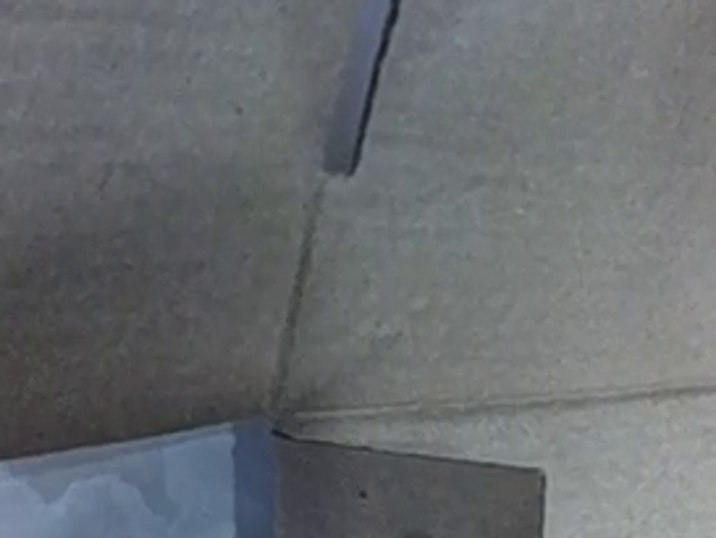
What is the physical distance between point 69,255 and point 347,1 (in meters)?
0.041

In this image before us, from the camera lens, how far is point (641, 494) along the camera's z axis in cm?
15.3

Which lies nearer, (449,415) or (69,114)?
(69,114)

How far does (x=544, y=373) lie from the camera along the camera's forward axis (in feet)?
0.449

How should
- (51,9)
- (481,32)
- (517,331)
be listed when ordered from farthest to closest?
1. (517,331)
2. (481,32)
3. (51,9)

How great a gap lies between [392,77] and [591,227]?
4.0cm

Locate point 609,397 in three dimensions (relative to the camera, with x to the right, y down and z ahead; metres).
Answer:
(0.040, 0.021, 0.146)

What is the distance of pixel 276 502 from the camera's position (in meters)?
0.130

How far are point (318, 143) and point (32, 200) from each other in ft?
0.108

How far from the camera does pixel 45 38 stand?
87 mm

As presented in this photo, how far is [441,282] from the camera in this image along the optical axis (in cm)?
12.1

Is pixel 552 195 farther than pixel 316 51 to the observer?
Yes

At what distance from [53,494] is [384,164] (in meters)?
0.063

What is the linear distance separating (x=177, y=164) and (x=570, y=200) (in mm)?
54

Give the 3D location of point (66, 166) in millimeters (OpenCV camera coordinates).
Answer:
(-30, -10, 93)

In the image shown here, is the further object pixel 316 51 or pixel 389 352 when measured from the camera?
pixel 389 352

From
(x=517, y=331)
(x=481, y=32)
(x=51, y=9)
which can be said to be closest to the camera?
(x=51, y=9)

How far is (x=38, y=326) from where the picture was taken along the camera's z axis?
3.94 inches

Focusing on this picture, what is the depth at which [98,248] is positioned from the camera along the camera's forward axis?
0.325 ft

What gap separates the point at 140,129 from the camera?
95mm

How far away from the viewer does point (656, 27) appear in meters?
0.117

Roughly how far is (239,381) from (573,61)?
0.192ft

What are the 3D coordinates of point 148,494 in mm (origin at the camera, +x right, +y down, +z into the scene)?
(-29, 31, 125)
